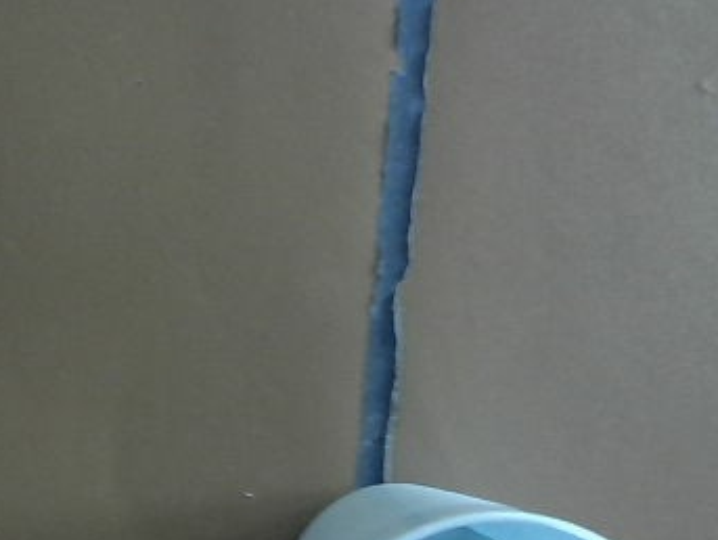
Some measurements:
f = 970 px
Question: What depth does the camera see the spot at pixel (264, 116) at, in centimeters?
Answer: 25.0 cm

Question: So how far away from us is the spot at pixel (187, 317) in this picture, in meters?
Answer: 0.244 m

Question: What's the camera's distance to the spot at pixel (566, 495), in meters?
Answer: 0.260 m

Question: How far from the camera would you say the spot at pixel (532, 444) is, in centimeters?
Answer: 25.9 cm

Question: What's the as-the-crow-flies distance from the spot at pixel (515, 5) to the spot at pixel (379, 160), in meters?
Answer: 0.055 m

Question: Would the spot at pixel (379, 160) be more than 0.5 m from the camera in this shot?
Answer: No

